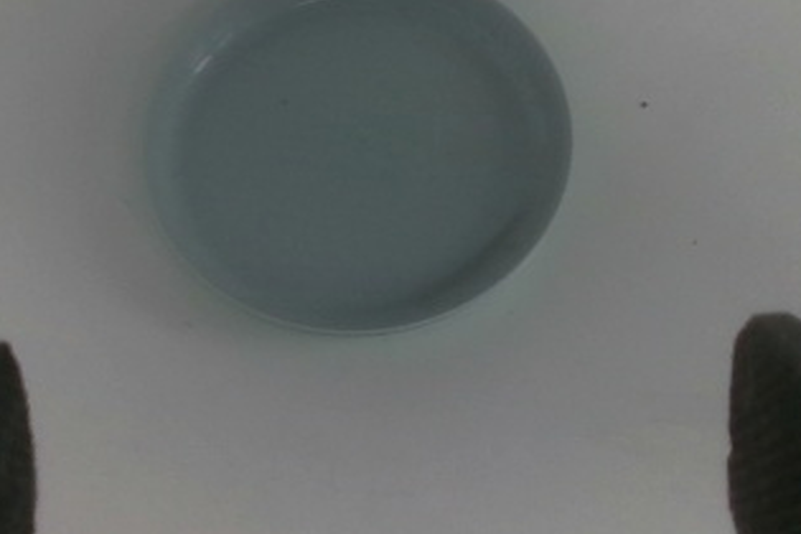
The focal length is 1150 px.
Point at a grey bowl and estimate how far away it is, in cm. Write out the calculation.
Position in the image: (359, 123)
Edges: (148, 146), (568, 146)
Span in the image = 568 - 148 = 420 px
Actual span ≈ 19.1 cm
Depth = focal length · actual span / span in the image = 1150 · 19.1 / 420 = 52.3 cm
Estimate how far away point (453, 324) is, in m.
0.481
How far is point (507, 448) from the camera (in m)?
0.451
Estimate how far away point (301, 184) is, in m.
0.518
